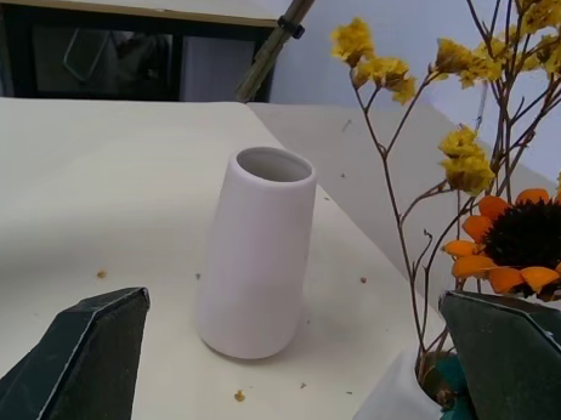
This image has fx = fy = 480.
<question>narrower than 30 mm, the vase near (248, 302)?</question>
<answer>no</answer>
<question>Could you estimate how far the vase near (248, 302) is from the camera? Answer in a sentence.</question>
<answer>I'd say 316 mm.</answer>
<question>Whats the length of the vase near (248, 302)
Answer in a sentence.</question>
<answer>That's around 145 mm.</answer>
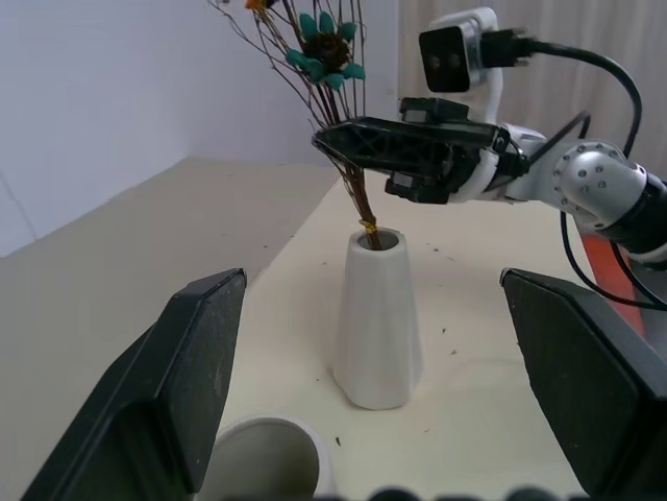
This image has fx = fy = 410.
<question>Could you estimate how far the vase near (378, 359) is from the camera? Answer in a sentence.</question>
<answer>I'd say 310 mm.</answer>
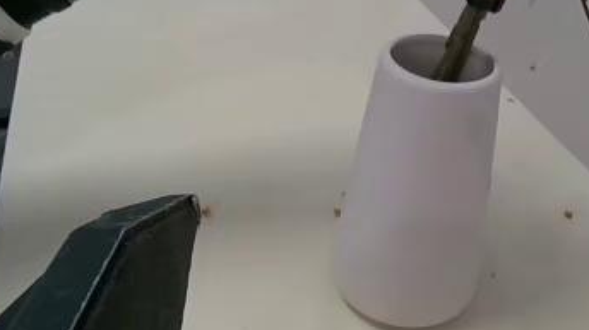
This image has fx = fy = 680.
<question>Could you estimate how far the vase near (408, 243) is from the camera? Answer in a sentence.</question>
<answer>I'd say 321 mm.</answer>
